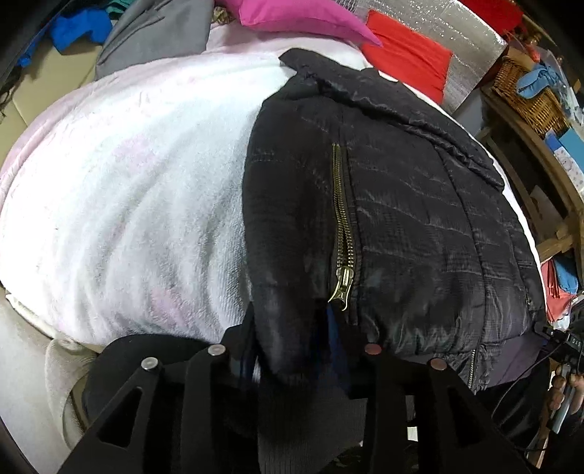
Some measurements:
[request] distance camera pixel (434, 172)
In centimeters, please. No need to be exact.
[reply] Pixel (434, 172) appears at a camera distance of 23 centimeters.
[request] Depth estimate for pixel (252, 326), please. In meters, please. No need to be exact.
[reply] The estimated depth of pixel (252, 326) from the camera is 0.10 meters.
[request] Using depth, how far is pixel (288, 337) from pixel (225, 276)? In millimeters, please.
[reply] The vector from pixel (288, 337) to pixel (225, 276) has a length of 54 millimeters.
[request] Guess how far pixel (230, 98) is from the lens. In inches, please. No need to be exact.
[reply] In this image, the depth of pixel (230, 98) is roughly 8 inches.
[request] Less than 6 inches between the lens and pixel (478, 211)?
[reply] No.
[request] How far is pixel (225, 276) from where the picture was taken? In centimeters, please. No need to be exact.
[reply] Pixel (225, 276) is at a depth of 13 centimeters.
